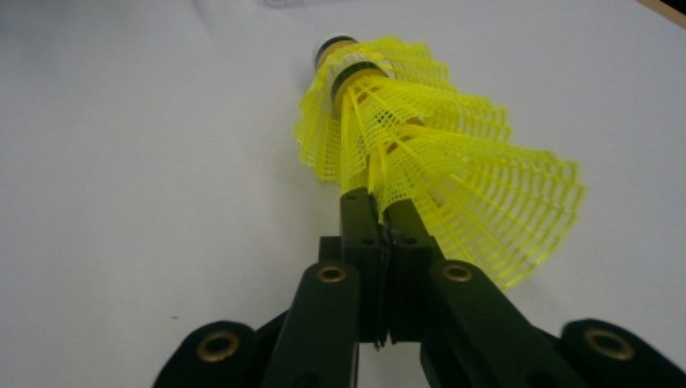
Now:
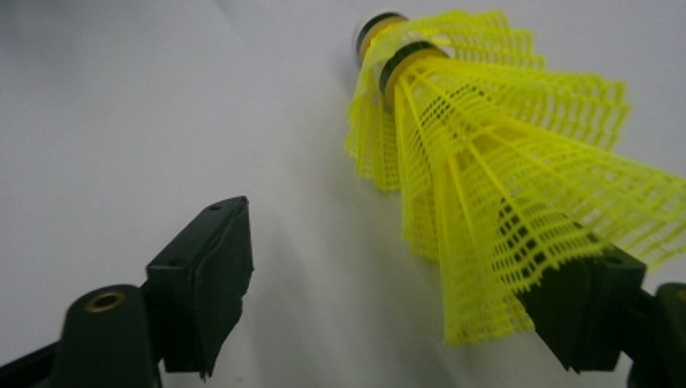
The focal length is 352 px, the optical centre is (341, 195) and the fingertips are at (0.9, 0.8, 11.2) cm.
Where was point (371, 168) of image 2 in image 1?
[313, 159]
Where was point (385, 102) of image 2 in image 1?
[334, 109]
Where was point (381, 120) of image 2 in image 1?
[327, 123]
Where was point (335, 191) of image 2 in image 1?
[281, 173]
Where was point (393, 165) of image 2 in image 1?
[333, 161]
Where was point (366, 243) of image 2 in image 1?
[302, 218]
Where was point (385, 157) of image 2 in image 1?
[327, 153]
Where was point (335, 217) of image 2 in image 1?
[278, 195]
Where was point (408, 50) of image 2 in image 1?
[357, 68]
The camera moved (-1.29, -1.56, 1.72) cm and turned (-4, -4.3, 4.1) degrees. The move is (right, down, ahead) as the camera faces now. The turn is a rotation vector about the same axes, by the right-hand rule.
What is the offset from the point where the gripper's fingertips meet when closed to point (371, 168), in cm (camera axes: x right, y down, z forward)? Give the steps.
Match in image 1: (313, 159)
Lens distortion: small
With the camera's turn undone = (313, 159) rotated by (4, 4.3, -4.1) degrees = (336, 135)
Parallax in x = 336 - 371 = -35 px
Pixels from centre = 336 - 341 = -5 px
Depth = (focal length * move right - pixels from centre * move ahead) / parallax = (352 * (-1.29) - (-5) * 1.72) / (-35) = (-454.08 - (-8.6)) / (-35) = -445.48 / (-35) = 12.7 cm
Right of the camera = (x - centre x) * depth / focal length = (371 - 341) * 12.7 / 352 = 1.1 cm
Down from the camera = (y - centre y) * depth / focal length = (168 - 195) * 12.7 / 352 = -1.0 cm
Offset = (right, down, depth) - fingertips = (1.1, -1.0, 12.7) - (0.9, 0.8, 11.2) = (0.2, -1.8, 1.5) cm
Would closing now pinch that exact spot? no
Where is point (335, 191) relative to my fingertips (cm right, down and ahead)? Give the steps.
Match in image 1: (281, 173)
Lens distortion: small
With the camera's turn undone = (281, 173) rotated by (4, 4.3, -4.1) degrees = (305, 152)
Parallax in y = 152 - 191 = -39 px
Pixels from centre = 152 - 195 = -43 px
Depth = (focal length * move down - pixels from centre * move ahead) / parallax = (352 * (-1.56) - (-43) * 1.72) / (-39) = (-549.12 - (-73.96)) / (-39) = -475.16 / (-39) = 12.2 cm
Right of the camera = (x - centre x) * depth / focal length = (335 - 341) * 12.2 / 352 = -0.2 cm
Down from the camera = (y - centre y) * depth / focal length = (191 - 195) * 12.2 / 352 = -0.1 cm
Offset = (right, down, depth) - fingertips = (-0.2, -0.1, 12.2) - (0.9, 0.8, 11.2) = (-1.1, -0.9, 1.0) cm
Would closing now pinch that exact spot? maybe
